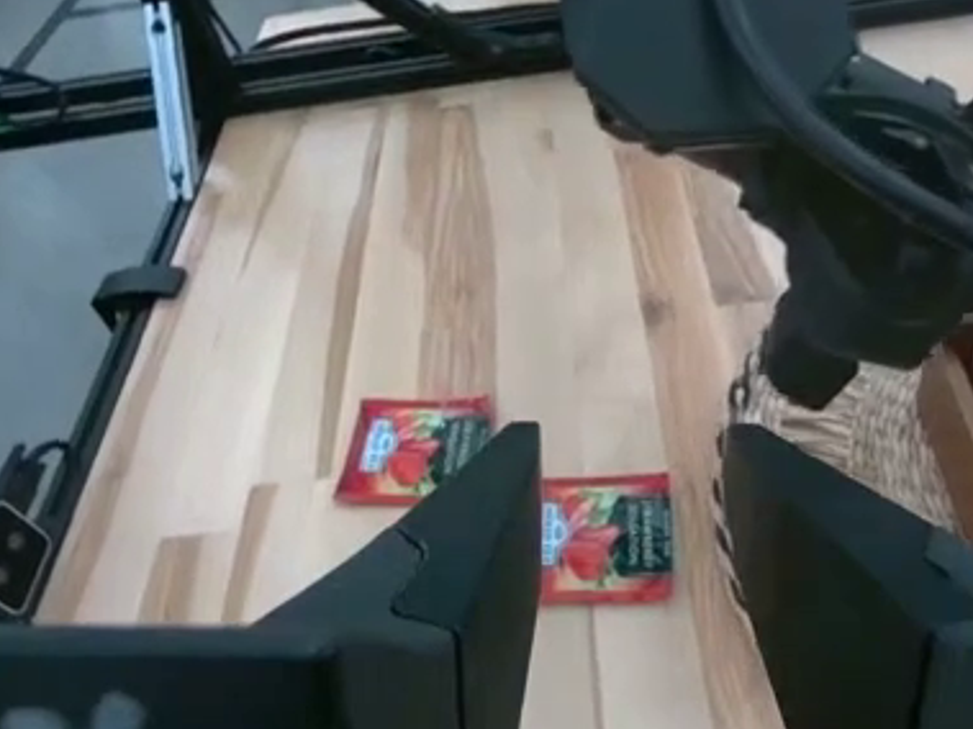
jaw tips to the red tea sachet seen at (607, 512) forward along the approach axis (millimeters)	247
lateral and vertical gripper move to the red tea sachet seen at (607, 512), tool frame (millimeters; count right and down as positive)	15, 179
